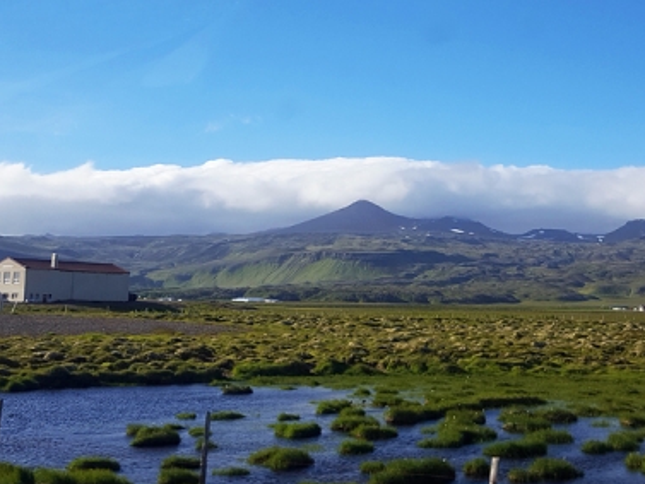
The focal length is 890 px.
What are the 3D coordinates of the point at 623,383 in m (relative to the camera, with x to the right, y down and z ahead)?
(16.74, 7.92, 48.45)

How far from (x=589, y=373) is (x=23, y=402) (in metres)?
32.4

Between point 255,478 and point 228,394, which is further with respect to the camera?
point 228,394

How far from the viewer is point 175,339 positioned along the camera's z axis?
241 ft

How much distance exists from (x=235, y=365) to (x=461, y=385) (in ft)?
53.4

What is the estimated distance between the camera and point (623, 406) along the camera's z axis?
3901cm

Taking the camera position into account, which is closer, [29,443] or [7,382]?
[29,443]

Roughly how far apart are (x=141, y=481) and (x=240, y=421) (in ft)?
37.4

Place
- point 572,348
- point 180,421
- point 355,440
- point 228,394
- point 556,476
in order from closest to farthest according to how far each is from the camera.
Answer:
point 556,476 → point 355,440 → point 180,421 → point 228,394 → point 572,348

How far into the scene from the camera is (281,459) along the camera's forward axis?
27.2 m

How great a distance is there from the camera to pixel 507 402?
4028 cm

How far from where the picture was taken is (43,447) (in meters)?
30.4

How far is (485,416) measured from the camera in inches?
1437

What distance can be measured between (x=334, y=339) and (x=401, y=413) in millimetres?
43135

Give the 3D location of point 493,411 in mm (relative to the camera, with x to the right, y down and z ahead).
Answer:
(7440, 7331, 38337)

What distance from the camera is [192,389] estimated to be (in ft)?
159

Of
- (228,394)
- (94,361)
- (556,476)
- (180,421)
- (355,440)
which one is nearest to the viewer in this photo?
(556,476)

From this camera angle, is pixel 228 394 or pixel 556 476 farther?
pixel 228 394

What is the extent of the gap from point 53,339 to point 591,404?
45295mm

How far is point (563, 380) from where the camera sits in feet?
166

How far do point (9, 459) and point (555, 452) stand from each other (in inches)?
672

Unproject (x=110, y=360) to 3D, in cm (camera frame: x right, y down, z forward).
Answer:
(-1295, 724, 5689)

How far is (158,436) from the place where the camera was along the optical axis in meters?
31.1
